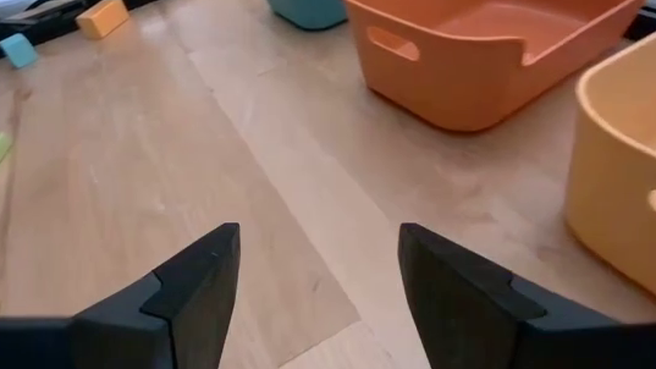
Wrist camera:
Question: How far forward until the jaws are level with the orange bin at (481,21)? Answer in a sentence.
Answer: Counting only the direction the gripper points, the orange bin at (481,21) is ahead of the jaw tips by 291 mm.

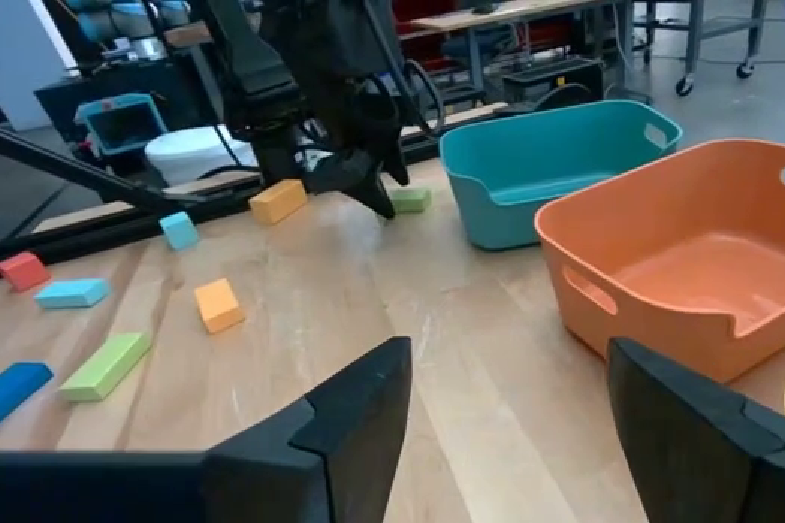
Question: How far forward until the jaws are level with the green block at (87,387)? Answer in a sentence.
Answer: Counting only the direction the gripper points, the green block at (87,387) is ahead of the jaw tips by 197 mm.

